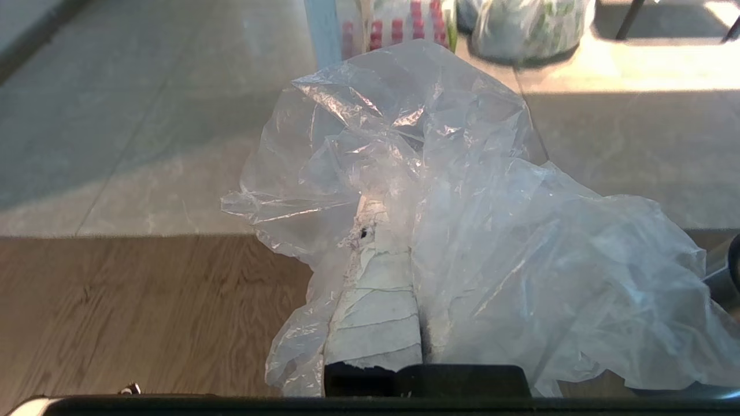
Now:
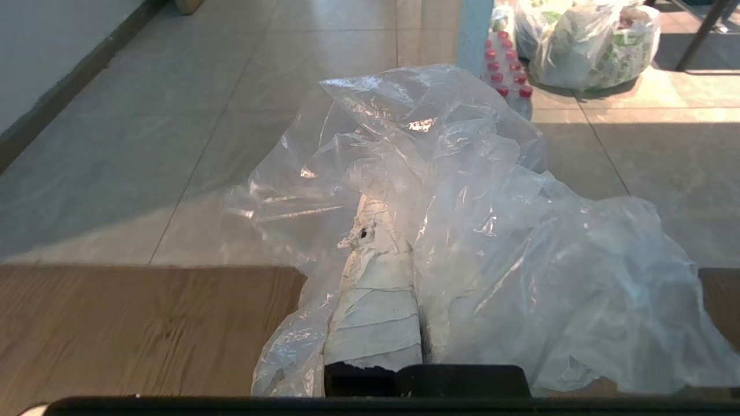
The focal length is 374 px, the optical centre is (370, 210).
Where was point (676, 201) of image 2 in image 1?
[592, 167]
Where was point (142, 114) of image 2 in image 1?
[81, 90]
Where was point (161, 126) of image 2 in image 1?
[99, 102]
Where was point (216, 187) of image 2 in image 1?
[148, 161]
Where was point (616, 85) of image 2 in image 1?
[553, 55]
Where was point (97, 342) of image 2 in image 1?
[17, 309]
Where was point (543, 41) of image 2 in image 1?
[483, 12]
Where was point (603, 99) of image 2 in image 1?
[540, 69]
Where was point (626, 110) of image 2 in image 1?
[560, 79]
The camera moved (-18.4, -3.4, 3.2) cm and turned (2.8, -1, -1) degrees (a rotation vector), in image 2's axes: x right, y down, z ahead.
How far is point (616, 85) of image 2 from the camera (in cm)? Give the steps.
Same point in image 1: (553, 55)
Lens distortion: small
With the camera's turn undone = (553, 55) rotated by (-2.8, 1, 1) degrees = (560, 78)
Shift in x = 560 - 616 = -56 px
Pixels from centre = 560 - 370 = 190 px
Depth = (focal length * move right - pixels from centre * move ahead) / shift = (374 * (-18.4) - 190 * 3.2) / (-56) = (-6881.6 - 608) / (-56) = -7489.6 / (-56) = 133.7 cm
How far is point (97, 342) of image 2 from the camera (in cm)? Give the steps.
Same point in image 1: (17, 309)
Lens distortion: small
With the camera's turn undone = (17, 309) rotated by (-2.8, 1, 1) degrees = (23, 321)
Shift in x = 23 - 97 = -74 px
Pixels from centre = 23 - 370 = -347 px
Depth = (focal length * move right - pixels from centre * move ahead) / shift = (374 * (-18.4) - (-347) * 3.2) / (-74) = (-6881.6 - (-1110.4)) / (-74) = -5771.2 / (-74) = 78.0 cm
